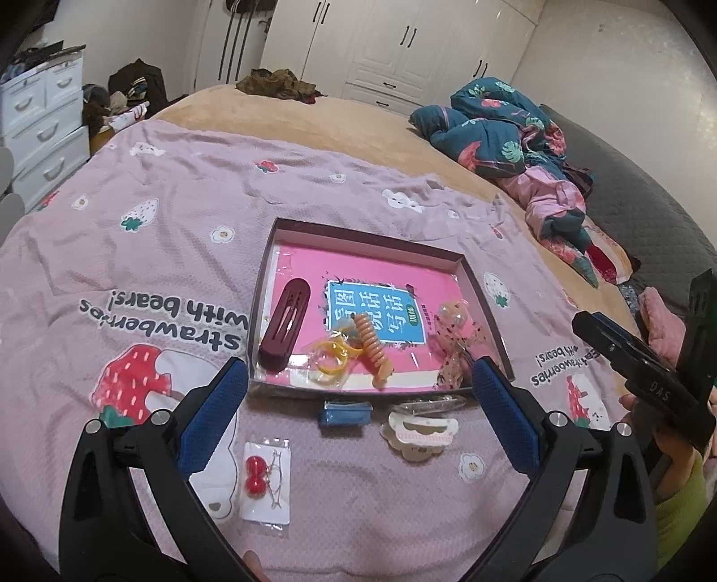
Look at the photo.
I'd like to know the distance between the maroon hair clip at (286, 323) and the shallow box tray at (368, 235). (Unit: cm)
18.2 centimetres.
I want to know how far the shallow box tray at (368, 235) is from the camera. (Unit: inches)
15.5 inches.
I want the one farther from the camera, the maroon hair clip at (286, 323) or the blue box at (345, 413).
The maroon hair clip.
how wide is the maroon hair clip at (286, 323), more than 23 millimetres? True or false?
True.
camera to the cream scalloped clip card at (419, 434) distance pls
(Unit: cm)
23.0 centimetres.
